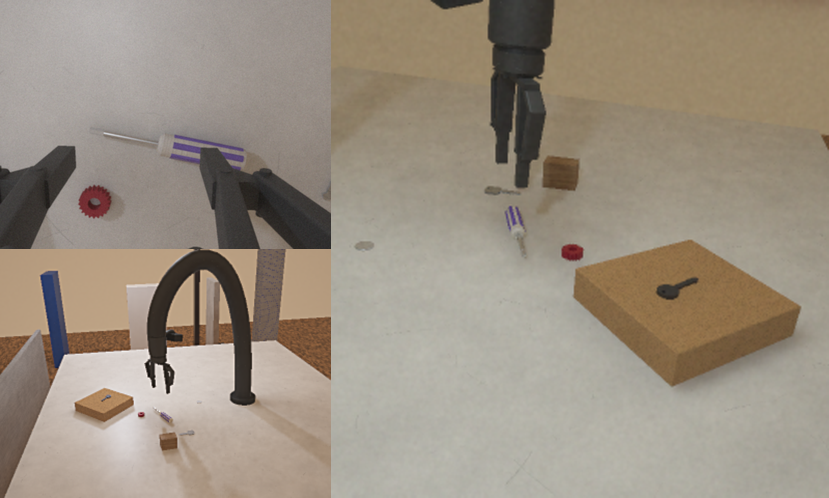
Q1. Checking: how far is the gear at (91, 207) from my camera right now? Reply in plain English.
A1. 0.253 m from the camera.

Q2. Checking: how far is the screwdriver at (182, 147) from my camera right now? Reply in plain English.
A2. 0.233 m from the camera.

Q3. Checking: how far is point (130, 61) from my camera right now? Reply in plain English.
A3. 0.237 m from the camera.

